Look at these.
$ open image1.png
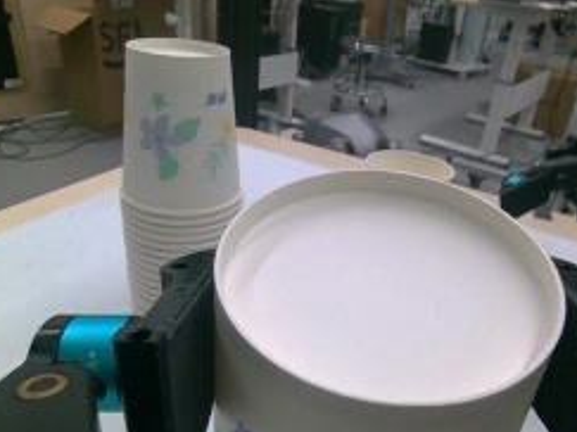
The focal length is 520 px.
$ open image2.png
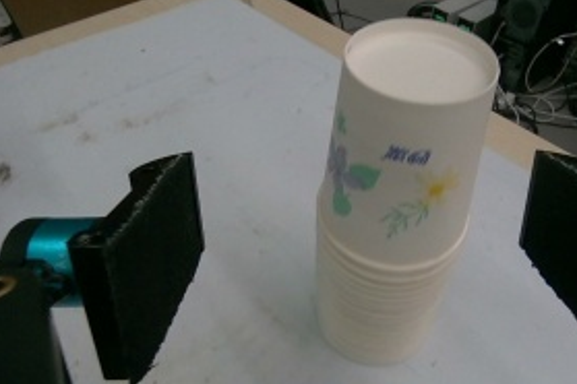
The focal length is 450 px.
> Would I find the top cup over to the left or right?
right
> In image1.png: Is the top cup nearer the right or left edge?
left
